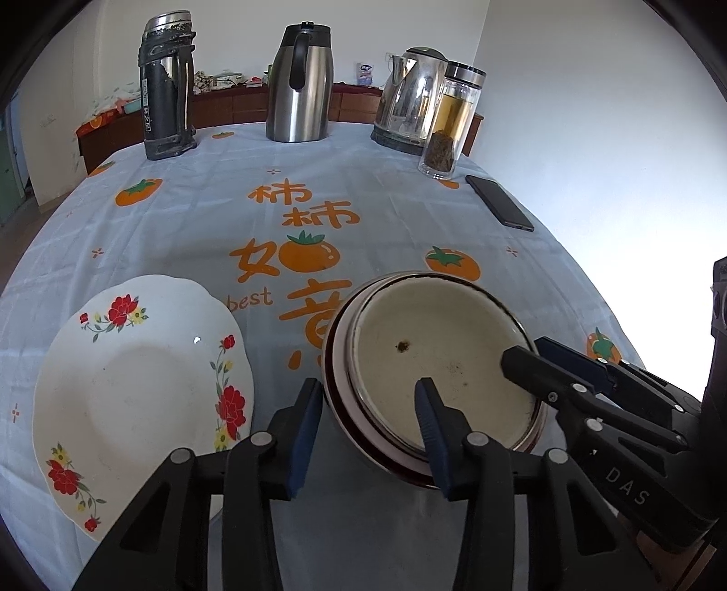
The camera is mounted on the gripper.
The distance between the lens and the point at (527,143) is 1.457 m.
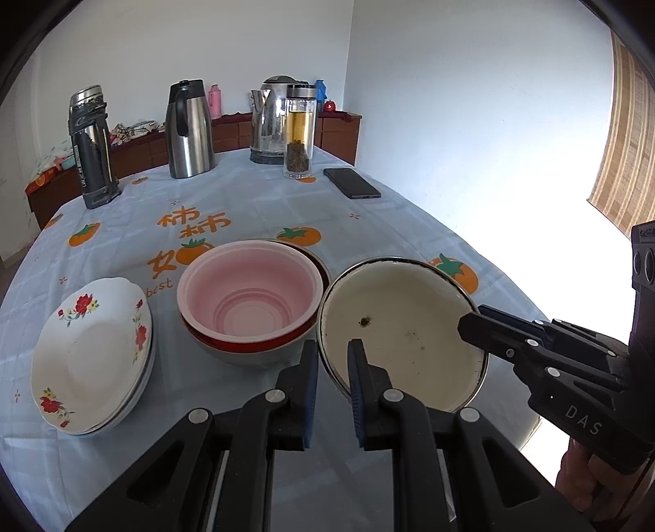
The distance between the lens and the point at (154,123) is 1.579 m.
